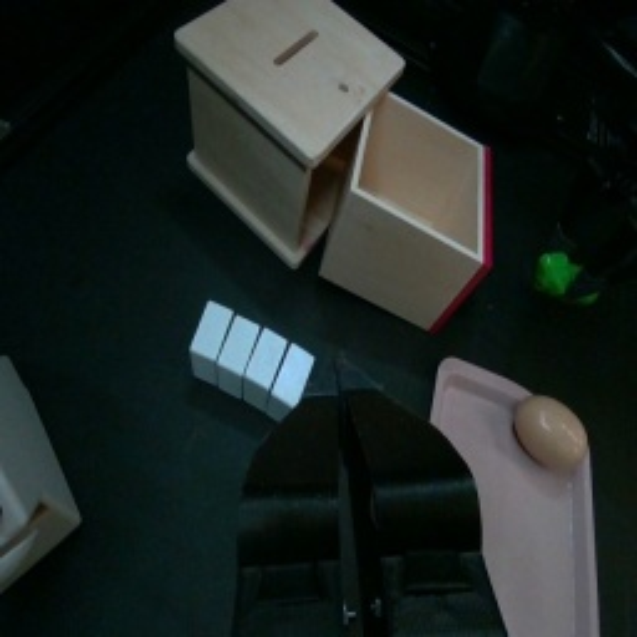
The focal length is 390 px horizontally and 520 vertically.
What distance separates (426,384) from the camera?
374 mm

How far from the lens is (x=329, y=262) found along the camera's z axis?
14.57 inches

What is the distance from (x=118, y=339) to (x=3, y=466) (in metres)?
0.158

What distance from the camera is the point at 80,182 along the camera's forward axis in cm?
39.6

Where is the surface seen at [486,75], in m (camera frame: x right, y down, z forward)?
(0.232, -0.257, 0.538)

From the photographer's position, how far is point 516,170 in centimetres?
53.7

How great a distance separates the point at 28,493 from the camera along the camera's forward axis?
0.653 ft

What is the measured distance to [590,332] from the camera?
1.443ft

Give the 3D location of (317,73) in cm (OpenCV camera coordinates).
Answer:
(-0.2, -16.7, 34.8)

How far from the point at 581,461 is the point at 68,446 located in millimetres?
434

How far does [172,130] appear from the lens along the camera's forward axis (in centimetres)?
45.1

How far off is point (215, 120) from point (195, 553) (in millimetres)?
283

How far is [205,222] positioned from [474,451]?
31.0cm

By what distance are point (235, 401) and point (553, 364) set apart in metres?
0.331

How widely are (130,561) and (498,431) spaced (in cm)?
31.6

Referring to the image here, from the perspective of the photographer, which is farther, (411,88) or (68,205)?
(411,88)

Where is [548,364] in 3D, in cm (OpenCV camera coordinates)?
(24.3, 3.4, 41.1)

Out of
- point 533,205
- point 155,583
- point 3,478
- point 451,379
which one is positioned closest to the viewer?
point 3,478

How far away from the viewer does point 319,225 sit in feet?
1.355

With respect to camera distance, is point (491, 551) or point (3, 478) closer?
point (3, 478)

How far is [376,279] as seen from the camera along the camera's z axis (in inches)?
14.39

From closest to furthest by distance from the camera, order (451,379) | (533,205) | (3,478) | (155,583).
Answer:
(3,478)
(155,583)
(451,379)
(533,205)

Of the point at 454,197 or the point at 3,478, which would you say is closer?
the point at 3,478
